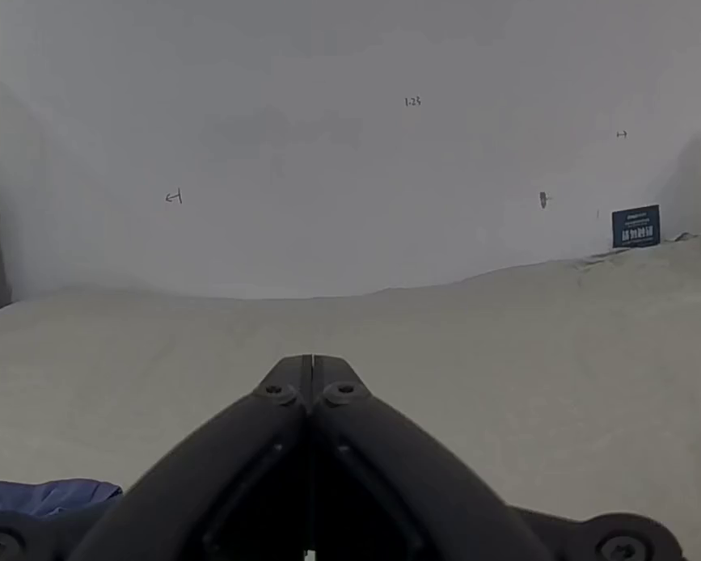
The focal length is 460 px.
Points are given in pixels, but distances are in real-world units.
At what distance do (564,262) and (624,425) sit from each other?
0.747m

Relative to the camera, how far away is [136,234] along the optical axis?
1.153m

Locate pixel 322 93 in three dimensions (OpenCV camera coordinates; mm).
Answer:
(-67, -459, 1062)

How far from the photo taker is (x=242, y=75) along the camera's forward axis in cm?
104.3

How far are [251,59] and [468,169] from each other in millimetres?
623

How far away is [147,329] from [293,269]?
16.36 inches

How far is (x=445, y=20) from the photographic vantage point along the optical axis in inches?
40.16

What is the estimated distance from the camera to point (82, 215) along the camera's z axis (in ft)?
3.735

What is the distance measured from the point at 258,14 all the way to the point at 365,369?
88.9 cm

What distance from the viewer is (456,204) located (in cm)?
114.7

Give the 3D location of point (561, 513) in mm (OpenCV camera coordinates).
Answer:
(195, 229, 378)

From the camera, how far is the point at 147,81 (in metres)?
1.038

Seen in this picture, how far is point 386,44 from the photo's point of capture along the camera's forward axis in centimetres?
103.2

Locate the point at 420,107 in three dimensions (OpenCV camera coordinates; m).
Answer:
(0.180, -0.426, 1.079)

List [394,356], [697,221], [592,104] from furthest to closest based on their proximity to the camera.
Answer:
[697,221]
[592,104]
[394,356]

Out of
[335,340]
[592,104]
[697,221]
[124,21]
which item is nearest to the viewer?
[335,340]

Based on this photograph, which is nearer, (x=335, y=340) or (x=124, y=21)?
(x=335, y=340)

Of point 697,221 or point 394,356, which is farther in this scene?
point 697,221

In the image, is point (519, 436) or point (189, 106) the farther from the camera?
point (189, 106)

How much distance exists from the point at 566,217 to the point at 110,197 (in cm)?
124.9

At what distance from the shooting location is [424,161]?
1116 millimetres

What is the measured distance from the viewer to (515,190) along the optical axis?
3.754 ft

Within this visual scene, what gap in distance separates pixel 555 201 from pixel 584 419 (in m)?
0.795
